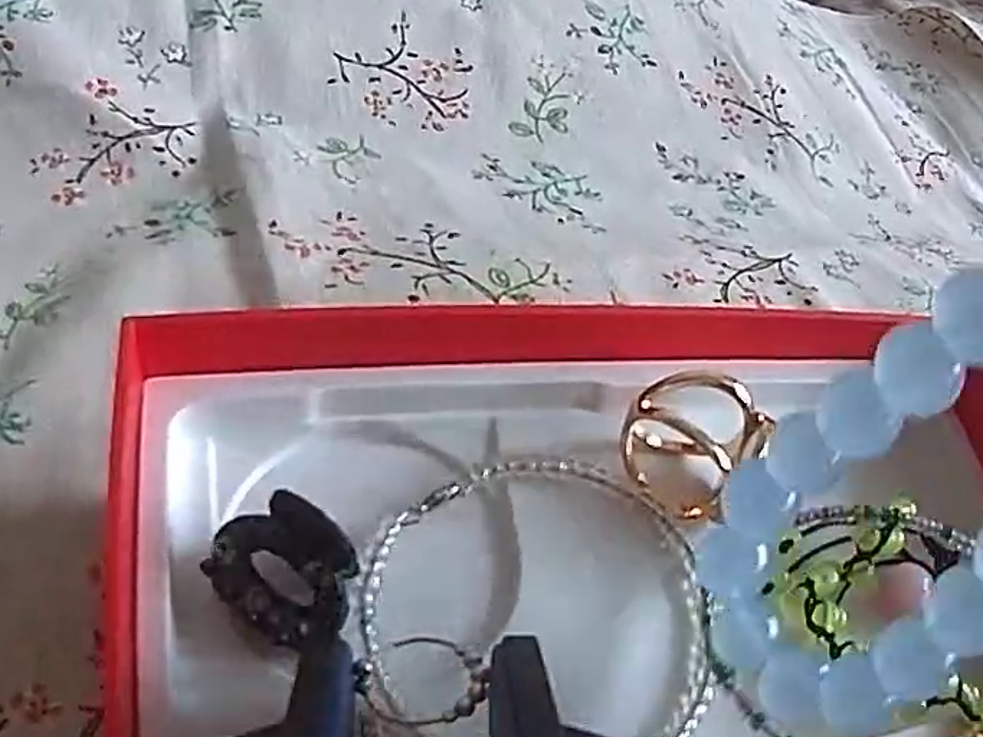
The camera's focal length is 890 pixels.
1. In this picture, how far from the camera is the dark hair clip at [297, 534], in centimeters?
Around 13.3 cm.
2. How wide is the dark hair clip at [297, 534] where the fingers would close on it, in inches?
Approximately 0.9 in.
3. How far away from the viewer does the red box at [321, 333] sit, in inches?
Depth: 6.0 in.
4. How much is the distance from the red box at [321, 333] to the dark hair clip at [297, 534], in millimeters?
My estimate is 38 mm.
